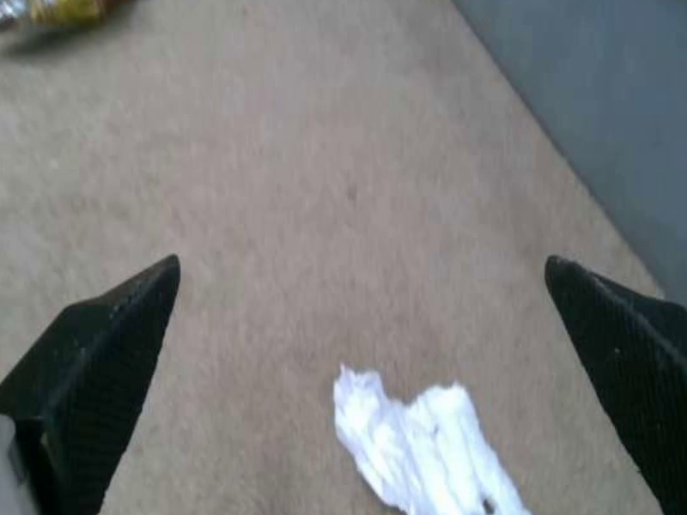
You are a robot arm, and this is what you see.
**Depth to the crumpled white tissue at (429, 456), please. Roughly is fine.**
Maybe 249 mm.

**Depth to the spot at (235, 392), please. Roughly is fine.**
Maybe 255 mm.

**Depth to the floor at (300, 164), please. Roughly is fine.**
Maybe 365 mm.

**Depth to the spot at (679, 63), please. Roughly is fine.**
Maybe 289 mm.

**Depth to the spot at (648, 51), please. Roughly is fine.**
Maybe 309 mm.

**Depth to the spot at (203, 283), please. Roughly is fine.**
Maybe 290 mm.

**Can you tell how far the spot at (222, 424) is from the camera? Roughly is fine.**
Maybe 243 mm.

